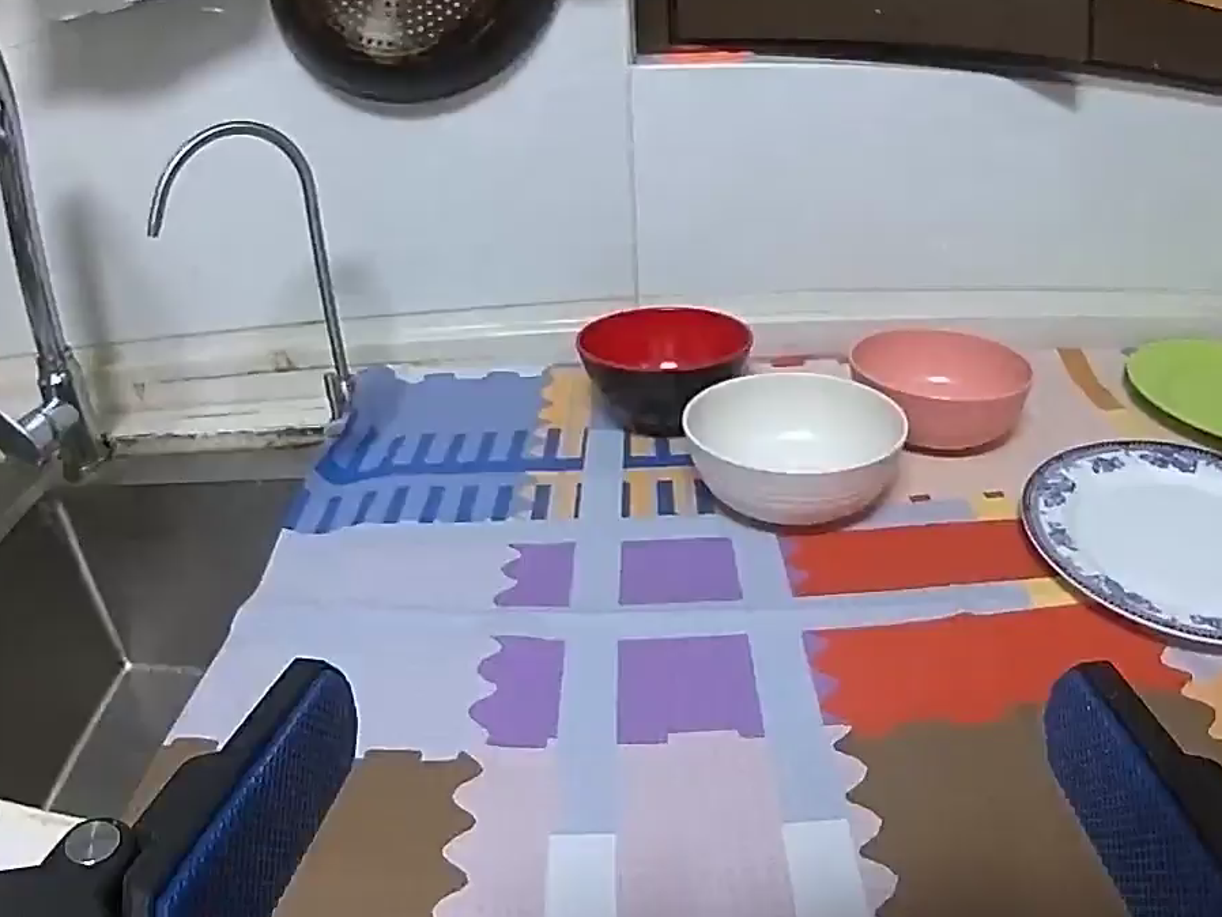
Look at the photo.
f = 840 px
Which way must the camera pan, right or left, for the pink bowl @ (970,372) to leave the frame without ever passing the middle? left
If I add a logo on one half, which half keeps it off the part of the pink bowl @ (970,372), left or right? left
